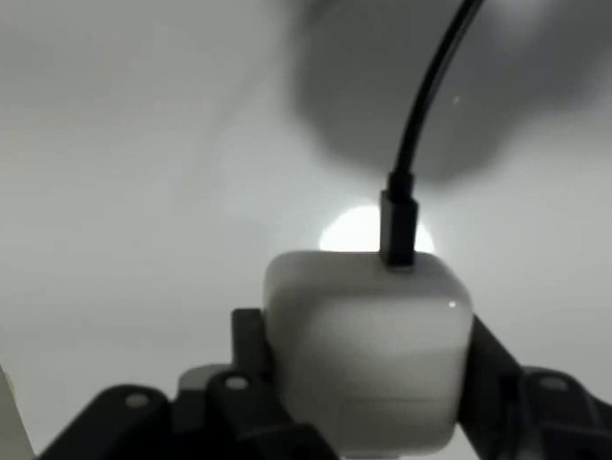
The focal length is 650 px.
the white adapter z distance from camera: 5.5 inches
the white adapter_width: 1.6 inches
